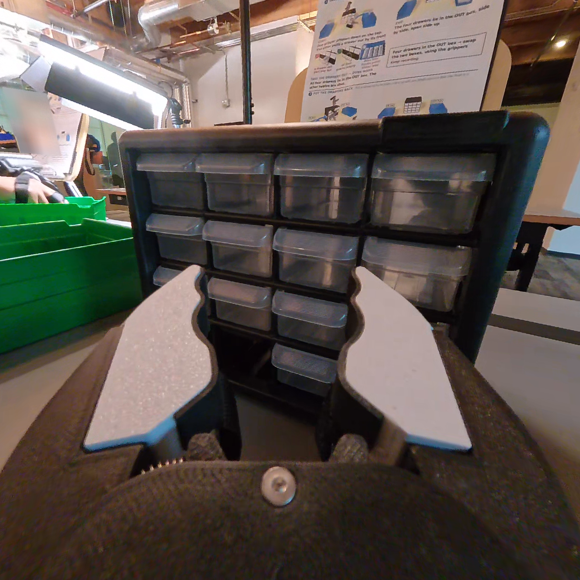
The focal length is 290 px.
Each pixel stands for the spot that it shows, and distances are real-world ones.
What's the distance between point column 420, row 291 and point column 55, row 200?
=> 34.2 in.
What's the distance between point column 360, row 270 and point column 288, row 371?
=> 5.0 in.
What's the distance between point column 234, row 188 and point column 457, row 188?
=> 5.4 in.
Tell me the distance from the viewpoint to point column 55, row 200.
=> 27.2 in.
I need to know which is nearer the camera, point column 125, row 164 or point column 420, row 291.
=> Point column 420, row 291.
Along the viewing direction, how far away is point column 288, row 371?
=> 8.8 in.
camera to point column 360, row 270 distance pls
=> 4.8 in.
